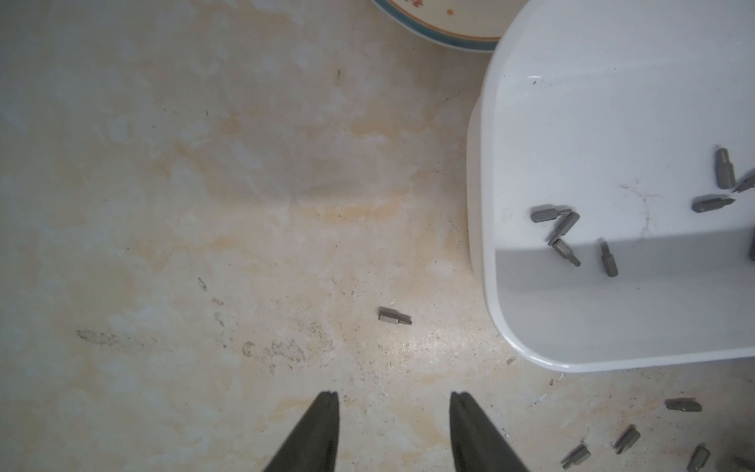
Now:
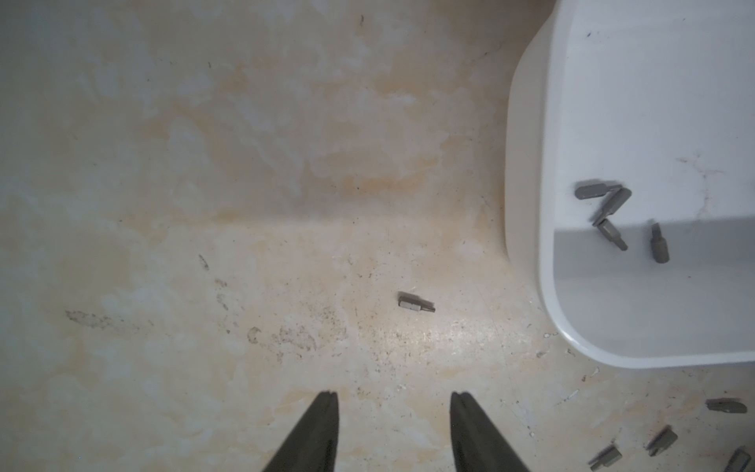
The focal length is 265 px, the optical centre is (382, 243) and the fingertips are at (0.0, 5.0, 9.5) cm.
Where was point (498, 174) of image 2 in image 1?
[463, 201]
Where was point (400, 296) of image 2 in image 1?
[379, 310]
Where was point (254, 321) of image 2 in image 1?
[248, 336]
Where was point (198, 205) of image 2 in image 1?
[197, 233]
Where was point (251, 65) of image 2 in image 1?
[243, 112]
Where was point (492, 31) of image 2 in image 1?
[452, 80]
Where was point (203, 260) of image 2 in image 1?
[201, 282]
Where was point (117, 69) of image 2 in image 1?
[126, 118]
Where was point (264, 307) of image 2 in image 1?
[257, 323]
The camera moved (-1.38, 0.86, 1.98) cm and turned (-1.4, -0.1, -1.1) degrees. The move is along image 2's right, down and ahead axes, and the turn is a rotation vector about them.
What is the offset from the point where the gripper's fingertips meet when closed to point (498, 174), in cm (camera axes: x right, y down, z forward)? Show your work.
Same point in image 1: (463, 201)
Lens distortion: small
With the camera's turn undone = (463, 201) rotated by (1.4, 0.1, 1.1) degrees = (465, 196)
Shift in x = 465 - 498 = -33 px
Pixels from centre = 465 - 382 = 83 px
Depth = (focal length × move right - pixels from centre × move ahead) / shift = (265 × (-1.38) - 83 × 1.98) / (-33) = (-365.7 - 164.34) / (-33) = -530.04 / (-33) = 16.1 cm
Right of the camera ≈ 7.1 cm
Down from the camera ≈ -3.9 cm
Offset = (right, down, depth) - fingertips = (7.1, -3.9, 16.1) - (0.0, 5.0, 9.5) = (7.1, -8.9, 6.6) cm
Is that point where the fingertips would close? no
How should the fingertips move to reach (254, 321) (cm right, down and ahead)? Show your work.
Same point in image 1: (248, 336)
Lens distortion: small
With the camera's turn undone = (248, 336) rotated by (1.4, 0.1, 1.1) degrees = (248, 326)
Shift in x = 248 - 254 = -6 px, too small to triangulate
Depth by eye ≈ 18.1 cm
Right of the camera ≈ -8.8 cm
Down from the camera ≈ 5.0 cm
Offset = (right, down, depth) - fingertips = (-8.8, 5.0, 18.1) - (0.0, 5.0, 9.5) = (-8.8, 0.0, 8.6) cm
Is that point where the fingertips would close? no
